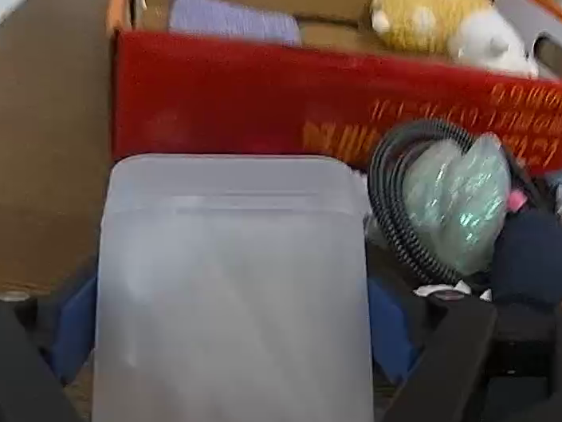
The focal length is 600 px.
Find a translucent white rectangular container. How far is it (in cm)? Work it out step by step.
Position in the image: (230, 317)
Edges: (98, 300), (366, 304)
Span in the image = √((366 - 98)² + (304 - 300)²) = 268 px
Physical span ≈ 5.7 cm
Depth = focal length × physical span / span in the image = 600 × 5.7 / 268 = 12.8 cm
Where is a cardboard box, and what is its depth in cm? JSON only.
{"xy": [186, 94], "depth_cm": 25.8}
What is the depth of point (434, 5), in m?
0.43
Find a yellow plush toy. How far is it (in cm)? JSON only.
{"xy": [411, 14], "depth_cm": 43.3}
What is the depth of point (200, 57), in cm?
24.9
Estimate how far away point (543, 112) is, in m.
0.28
